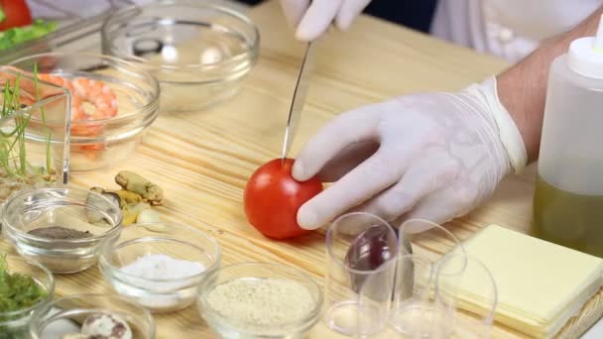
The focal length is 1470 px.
Can you tell how far the spice in bowl at x=262, y=301 is from the camera (inches)? Round it.
Answer:
42
Can you tell how far the bowl of coarse salt at x=160, y=264 is from the camera (inches)? Round it.
Answer:
43
Can you tell how far the white latex glove at x=412, y=157 is from the camera (inches)? Round it.
Answer:
47
Can you tell how far the red tomato at x=277, y=199 is from the camera (inches)? Round it.
Answer:
46
Can you tell how far pixel x=376, y=90 is from the camera (inches)? Round it.
Answer:
57
Can you tell how far pixel x=508, y=51 is from the camera (inches)? Round it.
Answer:
61
Could you tell me how far apart the red tomato at x=277, y=199 and the bowl of coarse salt at x=160, y=264 really are (inches)? Round it.
Answer:
5
